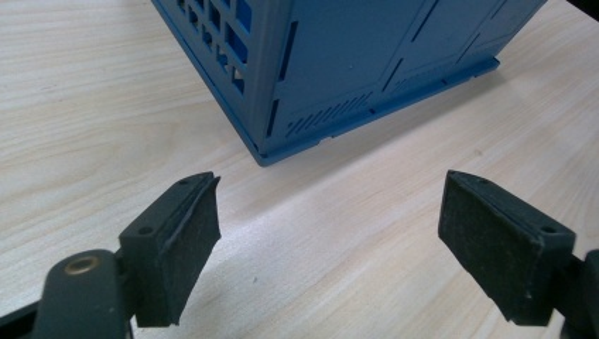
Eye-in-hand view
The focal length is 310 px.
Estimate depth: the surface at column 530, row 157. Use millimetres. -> approx. 227 mm
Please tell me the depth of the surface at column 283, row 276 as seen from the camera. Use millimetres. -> approx. 139 mm
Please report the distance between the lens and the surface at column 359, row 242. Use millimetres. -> approx. 157 mm
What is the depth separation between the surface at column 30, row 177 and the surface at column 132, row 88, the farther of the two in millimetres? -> approx. 38 mm
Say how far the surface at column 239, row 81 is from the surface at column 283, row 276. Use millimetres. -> approx. 99 mm
